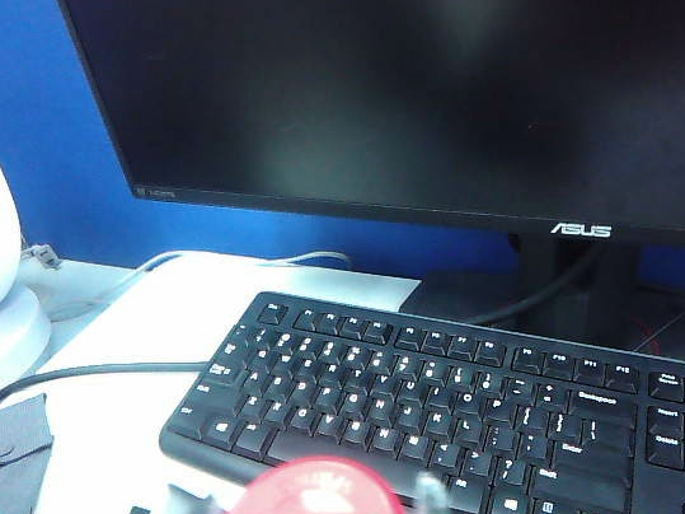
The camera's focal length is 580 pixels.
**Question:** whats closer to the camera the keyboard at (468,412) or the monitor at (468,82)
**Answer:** the monitor

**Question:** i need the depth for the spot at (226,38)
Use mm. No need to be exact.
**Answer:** roughly 325mm

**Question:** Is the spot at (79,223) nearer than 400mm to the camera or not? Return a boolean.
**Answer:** false

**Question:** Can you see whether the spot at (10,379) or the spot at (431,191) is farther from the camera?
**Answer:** the spot at (10,379)

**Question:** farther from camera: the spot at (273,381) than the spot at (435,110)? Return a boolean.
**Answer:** true

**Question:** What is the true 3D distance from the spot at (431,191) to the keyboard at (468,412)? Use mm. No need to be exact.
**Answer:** roughly 138mm

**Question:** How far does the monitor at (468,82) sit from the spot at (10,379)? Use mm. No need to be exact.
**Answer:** roughly 449mm

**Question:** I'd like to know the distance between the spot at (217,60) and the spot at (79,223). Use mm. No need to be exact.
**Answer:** roughly 406mm

